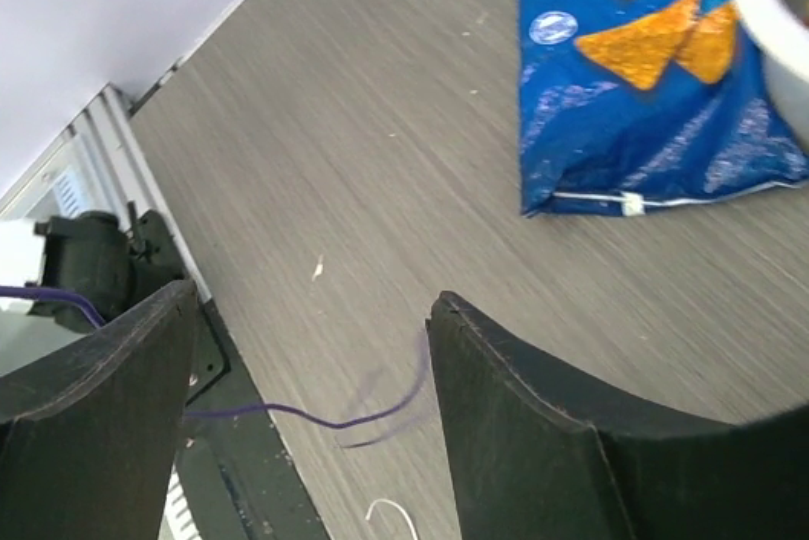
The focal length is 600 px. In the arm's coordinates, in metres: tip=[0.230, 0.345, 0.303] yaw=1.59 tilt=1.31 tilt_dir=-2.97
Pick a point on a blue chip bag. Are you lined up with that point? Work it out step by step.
Blue chip bag: at (647, 113)
Where the gripper would land if lowered straight down: (544, 407)
Gap right in the image ≈ 0.091 m
Gap up in the image ≈ 0.165 m
Image right, in the arm's axes = (cos(yaw), sin(yaw)) = (cos(1.59), sin(1.59)) = (-0.019, 1.000)
Image up, in the arm's axes = (-sin(yaw), cos(yaw)) = (-1.000, -0.019)
Move = gap right × image right + gap up × image up = 0.091 × (-0.019, 1.000) + 0.165 × (-1.000, -0.019) = (-0.167, 0.088) m
Goal = tip + move = (0.230, 0.345) + (-0.167, 0.088) = (0.063, 0.433) m
Length of the move = √((-0.167)² + 0.088²) = 0.189 m
Lined up (within 0.02 m)? 0.189 ≥ 0.02, so no
